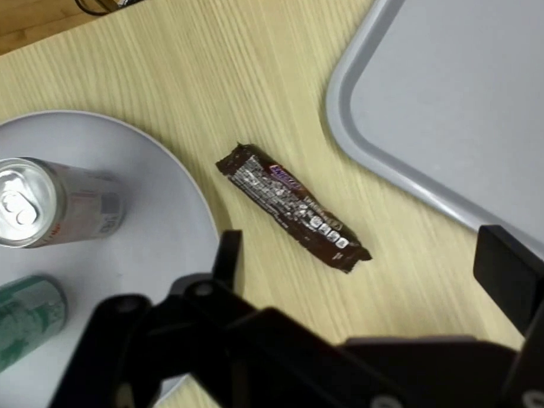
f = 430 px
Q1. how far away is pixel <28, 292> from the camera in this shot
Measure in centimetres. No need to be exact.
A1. 33 cm.

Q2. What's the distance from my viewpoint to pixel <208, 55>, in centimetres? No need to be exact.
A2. Maybe 36 cm.

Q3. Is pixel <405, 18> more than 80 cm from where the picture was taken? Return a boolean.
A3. False

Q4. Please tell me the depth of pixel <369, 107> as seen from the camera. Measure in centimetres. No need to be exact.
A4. Depth: 35 cm.

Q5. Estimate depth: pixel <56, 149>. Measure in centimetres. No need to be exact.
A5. 36 cm from the camera.

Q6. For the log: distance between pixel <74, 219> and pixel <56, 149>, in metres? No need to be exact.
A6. It's about 0.10 m.

